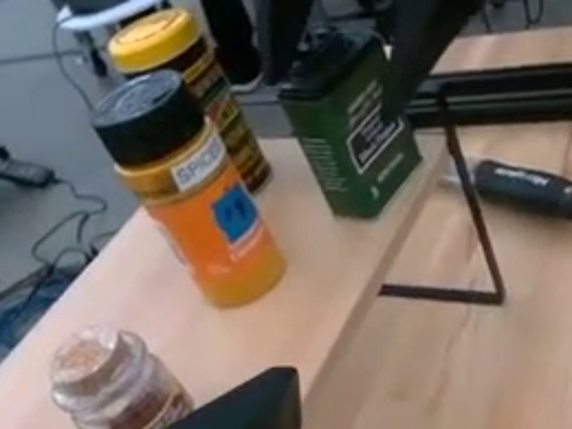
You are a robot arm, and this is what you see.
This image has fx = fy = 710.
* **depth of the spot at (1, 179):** 2.972 m
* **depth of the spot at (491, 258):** 0.476 m
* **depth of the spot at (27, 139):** 3.236 m
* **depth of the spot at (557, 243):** 0.528 m
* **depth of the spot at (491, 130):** 0.688 m
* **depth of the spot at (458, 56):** 0.828 m
